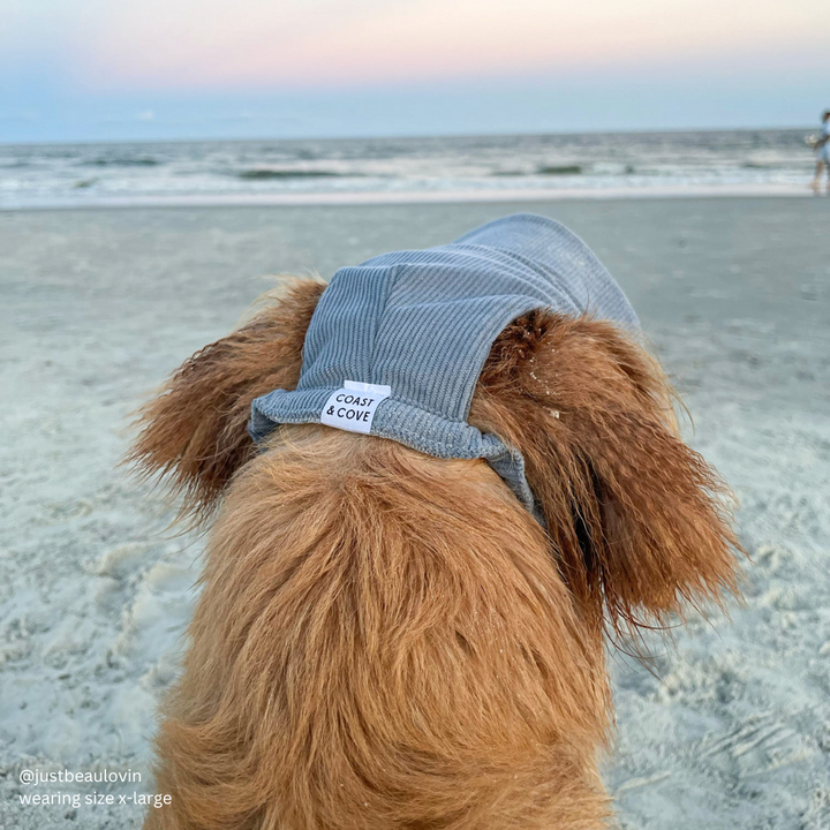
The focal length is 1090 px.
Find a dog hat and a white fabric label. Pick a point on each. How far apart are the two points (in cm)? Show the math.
Dog hat: at (435, 338), depth ≈ 55.6 cm
White fabric label: at (354, 406), depth ≈ 54.7 cm
Gap across the image ≈ 5.4 cm
Depth gap = 55.6 - 54.7 = 0.9 cm
Total distance = sqrt(gap across the image^2 + depth gap^2) = sqrt(5.4^2 + 0.9^2) = 5.5 cm
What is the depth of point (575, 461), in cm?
54.4
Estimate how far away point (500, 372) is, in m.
0.559
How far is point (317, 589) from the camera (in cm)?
48.7
